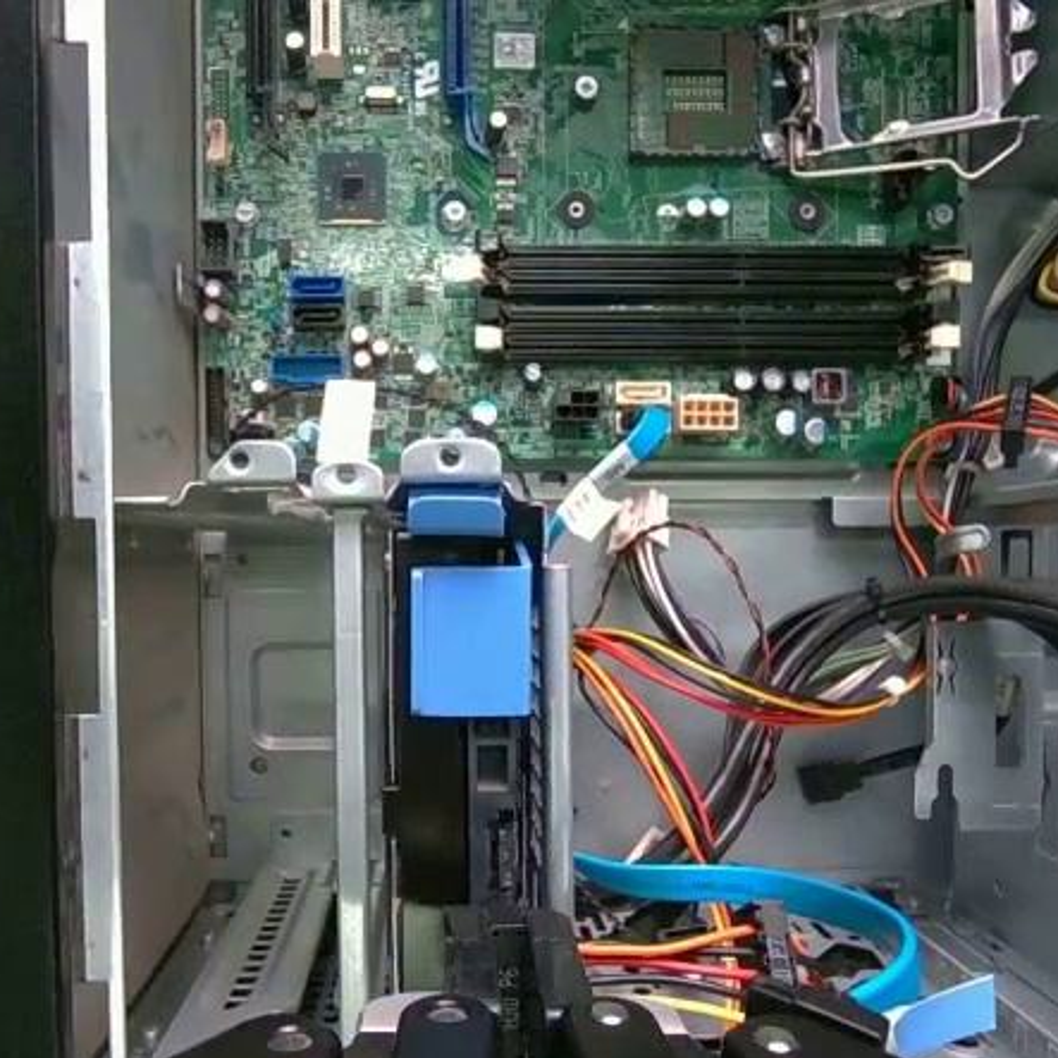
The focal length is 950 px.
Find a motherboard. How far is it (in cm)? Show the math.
Pixel: (531, 216)
Opposite edges: (199, 234), (956, 234)
Size in the image = 956 - 199 = 757 px
Actual size ≈ 24.3 cm
Depth = focal length × actual size / size in the image = 950 × 24.3 / 757 = 30.5 cm
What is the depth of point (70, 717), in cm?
15.2
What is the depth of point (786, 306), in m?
0.30
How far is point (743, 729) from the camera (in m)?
0.26
